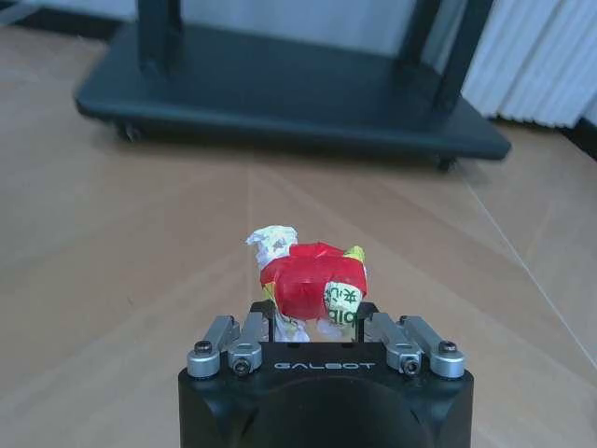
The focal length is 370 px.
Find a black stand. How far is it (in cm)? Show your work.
Position in the image: (169, 75)
Edges: (84, 84), (461, 84)
Apparent size = 461 - 84 = 377 px
Actual size ~ 61.8 cm
Depth = focal length * actual size / apparent size = 370 * 61.8 / 377 = 60.7 cm
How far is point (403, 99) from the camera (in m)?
0.682
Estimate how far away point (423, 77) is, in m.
0.799
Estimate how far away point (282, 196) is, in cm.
53.9
